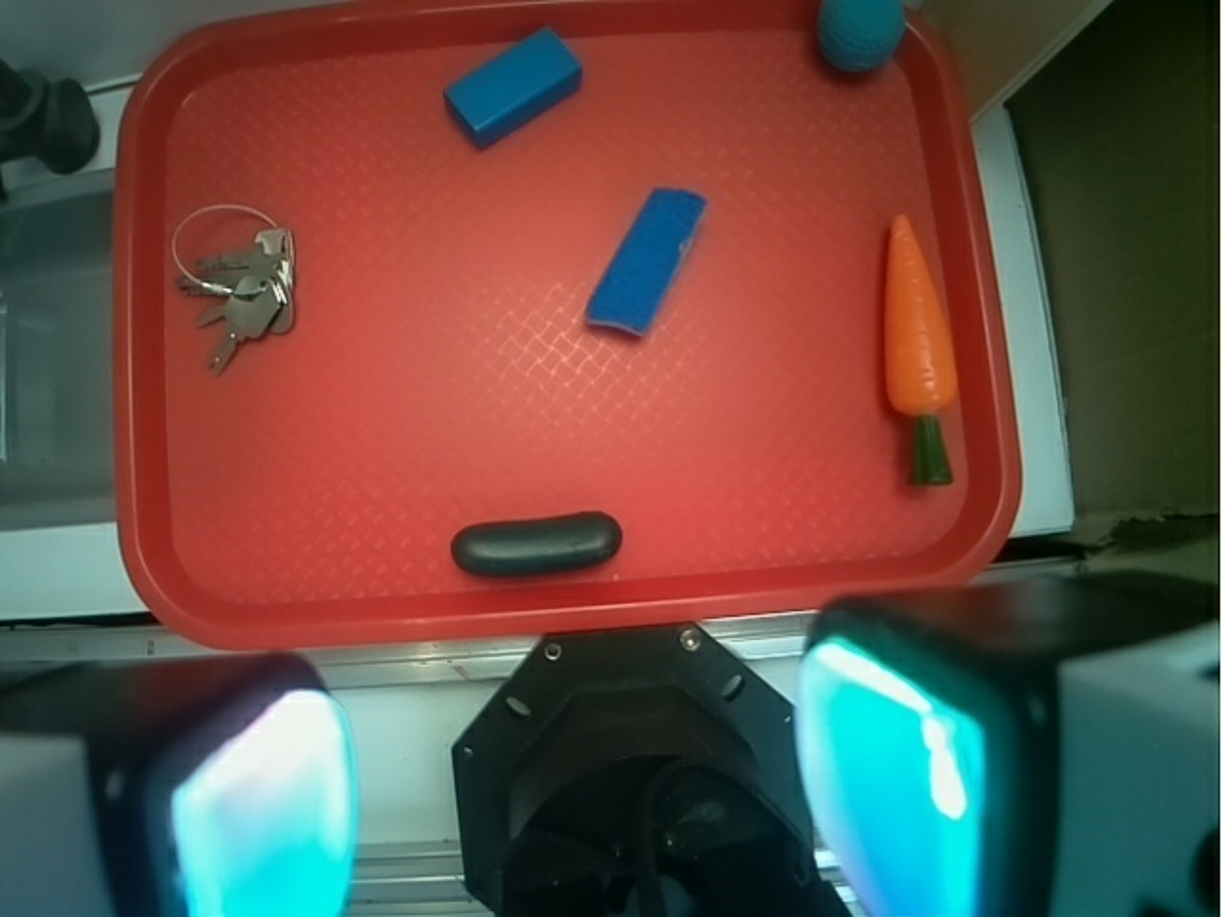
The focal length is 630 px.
From the camera's viewpoint, should the toy carrot at (917, 344) be moved right or left to close the sideways gap to the solid blue block at (512, 86)? Answer: left
Suppose the image is mirrored top-to-bottom; is the teal knitted ball at (860, 29) then positioned higher in it than the blue sponge at (648, 260)? Answer: no
From the camera's angle, does the toy carrot at (917, 344) head right if it's pushed away from the solid blue block at (512, 86)? Answer: yes
After flipping this image so left swaps with right, is the red tray at (384, 480) on the left or right? Answer: right
Taking the top-left corner as the origin, which would have the maximum y pixel coordinate, the teal knitted ball at (860, 29) or the toy carrot at (917, 344)? Answer: the toy carrot
